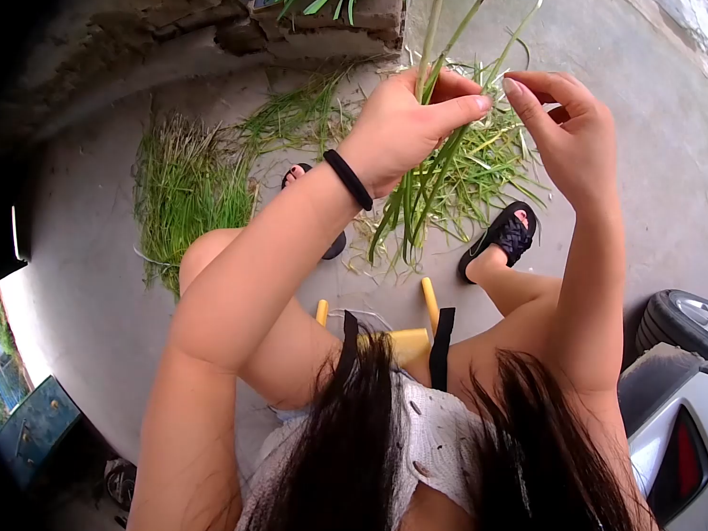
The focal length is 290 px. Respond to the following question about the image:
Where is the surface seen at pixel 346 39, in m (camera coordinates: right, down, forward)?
(-0.043, -0.501, 0.508)

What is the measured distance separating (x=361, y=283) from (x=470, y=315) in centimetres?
31.4

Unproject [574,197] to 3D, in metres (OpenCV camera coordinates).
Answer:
(0.152, -0.050, 0.157)

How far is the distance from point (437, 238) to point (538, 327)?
45.9 centimetres

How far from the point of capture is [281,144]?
0.706 m

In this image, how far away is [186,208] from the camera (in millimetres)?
755

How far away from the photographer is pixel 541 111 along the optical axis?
0.150 metres

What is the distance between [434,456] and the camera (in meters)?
0.206

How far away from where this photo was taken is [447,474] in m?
0.180

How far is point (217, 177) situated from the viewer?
756 millimetres

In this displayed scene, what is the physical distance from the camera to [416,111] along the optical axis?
162 millimetres

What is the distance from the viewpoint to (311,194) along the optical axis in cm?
18.3

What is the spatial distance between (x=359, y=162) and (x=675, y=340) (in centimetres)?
83.0

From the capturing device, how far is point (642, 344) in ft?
1.714

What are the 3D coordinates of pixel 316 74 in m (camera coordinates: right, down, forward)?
(-0.118, -0.482, 0.626)
